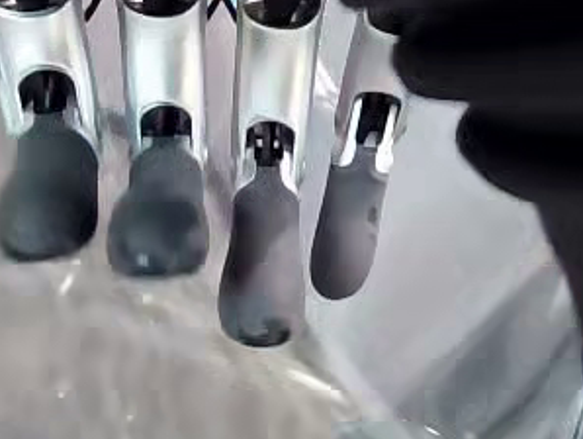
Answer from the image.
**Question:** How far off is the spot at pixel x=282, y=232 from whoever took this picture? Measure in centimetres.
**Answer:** about 13.9 cm

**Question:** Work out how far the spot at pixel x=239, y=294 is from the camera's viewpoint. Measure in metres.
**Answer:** about 0.136 m

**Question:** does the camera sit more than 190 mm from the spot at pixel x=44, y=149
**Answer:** no

